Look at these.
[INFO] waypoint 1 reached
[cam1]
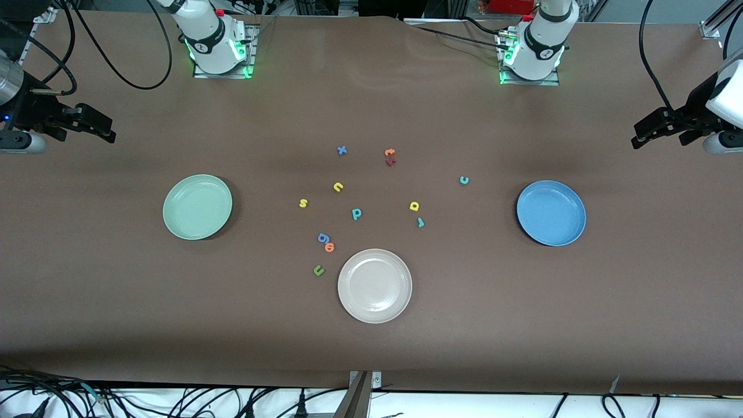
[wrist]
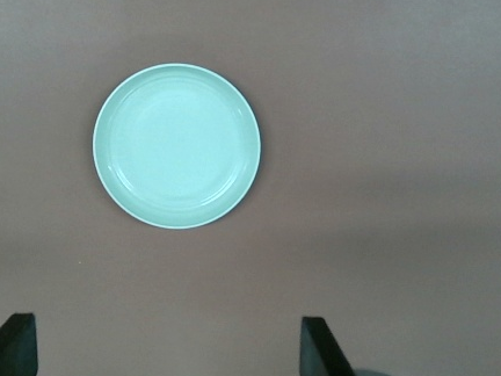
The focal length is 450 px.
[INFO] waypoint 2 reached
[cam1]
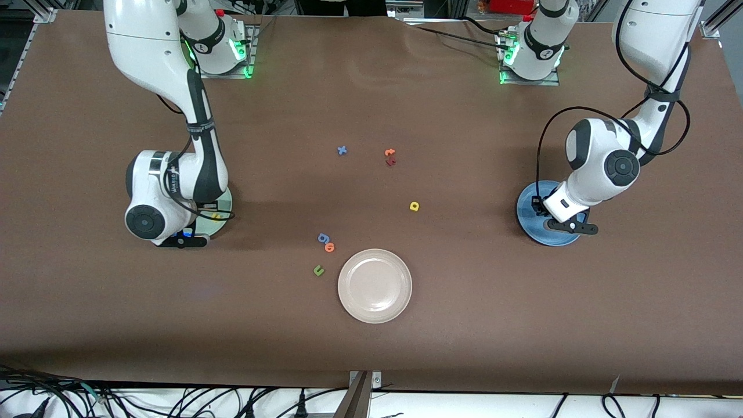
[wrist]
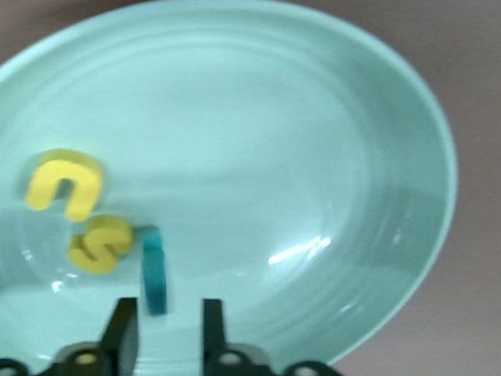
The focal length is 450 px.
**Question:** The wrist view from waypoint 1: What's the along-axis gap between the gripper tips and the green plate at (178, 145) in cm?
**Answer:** 39.4

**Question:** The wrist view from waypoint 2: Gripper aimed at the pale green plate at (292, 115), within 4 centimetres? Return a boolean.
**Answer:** false

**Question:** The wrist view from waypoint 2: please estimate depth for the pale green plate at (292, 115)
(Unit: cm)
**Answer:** 16.2

